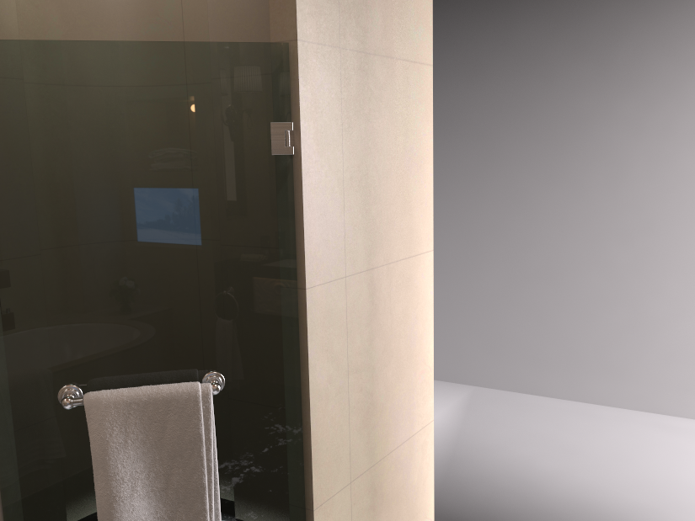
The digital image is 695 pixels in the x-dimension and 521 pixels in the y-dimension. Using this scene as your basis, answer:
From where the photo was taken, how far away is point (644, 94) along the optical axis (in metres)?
4.04

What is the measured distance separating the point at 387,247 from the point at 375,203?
0.16m

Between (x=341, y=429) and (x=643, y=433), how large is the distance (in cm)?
241

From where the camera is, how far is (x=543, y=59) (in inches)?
169

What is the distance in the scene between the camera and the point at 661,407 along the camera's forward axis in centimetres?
421

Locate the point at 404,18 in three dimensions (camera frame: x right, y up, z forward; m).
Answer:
(0.18, 0.76, 2.37)

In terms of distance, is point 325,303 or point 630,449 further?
point 630,449

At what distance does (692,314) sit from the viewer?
4057mm

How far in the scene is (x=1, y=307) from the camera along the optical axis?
4.38 meters

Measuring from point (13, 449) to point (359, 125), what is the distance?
284cm

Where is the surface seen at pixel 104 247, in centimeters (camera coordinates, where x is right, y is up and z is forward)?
(-161, 9, 495)

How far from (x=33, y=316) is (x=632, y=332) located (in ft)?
11.6

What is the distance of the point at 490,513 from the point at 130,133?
351 cm

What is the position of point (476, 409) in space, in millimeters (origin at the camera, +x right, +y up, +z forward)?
(759, -878, 4369)

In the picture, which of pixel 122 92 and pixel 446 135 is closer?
pixel 446 135

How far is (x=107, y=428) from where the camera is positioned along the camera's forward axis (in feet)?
5.92

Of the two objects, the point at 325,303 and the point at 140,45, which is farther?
the point at 140,45

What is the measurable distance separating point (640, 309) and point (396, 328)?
2302 millimetres

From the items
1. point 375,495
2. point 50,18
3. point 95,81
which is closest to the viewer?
point 375,495

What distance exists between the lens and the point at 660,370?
418 centimetres

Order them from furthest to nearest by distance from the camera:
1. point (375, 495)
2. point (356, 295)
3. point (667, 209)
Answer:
point (667, 209) > point (375, 495) > point (356, 295)

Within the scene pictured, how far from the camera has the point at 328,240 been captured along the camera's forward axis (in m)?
2.06

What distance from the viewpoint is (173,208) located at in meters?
5.22
